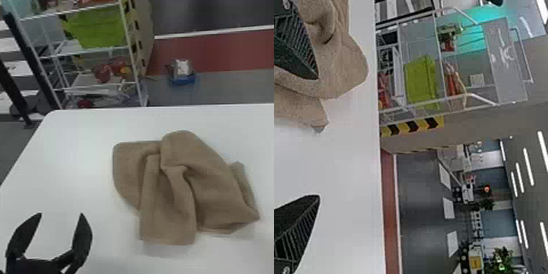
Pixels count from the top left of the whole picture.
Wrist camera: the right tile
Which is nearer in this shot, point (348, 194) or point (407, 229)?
point (348, 194)

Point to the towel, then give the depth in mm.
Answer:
(298, 86), 326 mm

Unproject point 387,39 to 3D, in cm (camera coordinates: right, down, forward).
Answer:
(-26.4, -110.7, 280.3)

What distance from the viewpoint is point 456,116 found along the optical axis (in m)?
2.296

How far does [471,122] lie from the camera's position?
2379 mm

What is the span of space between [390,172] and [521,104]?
1.667 meters

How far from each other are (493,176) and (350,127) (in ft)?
33.977

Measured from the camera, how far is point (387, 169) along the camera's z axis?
295.1 centimetres

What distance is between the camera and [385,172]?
288.7 cm

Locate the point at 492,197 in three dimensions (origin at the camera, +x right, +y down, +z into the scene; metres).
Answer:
(3.228, 2.413, 9.726)

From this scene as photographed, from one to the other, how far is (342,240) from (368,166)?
0.183 metres

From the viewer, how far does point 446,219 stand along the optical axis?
6530 millimetres

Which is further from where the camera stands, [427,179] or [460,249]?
[460,249]

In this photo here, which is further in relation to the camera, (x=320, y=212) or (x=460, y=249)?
(x=460, y=249)

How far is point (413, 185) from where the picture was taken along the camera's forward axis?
13.286 ft

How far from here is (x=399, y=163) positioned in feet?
11.491

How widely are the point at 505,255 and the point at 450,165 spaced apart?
3.972 m

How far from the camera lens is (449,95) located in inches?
64.21
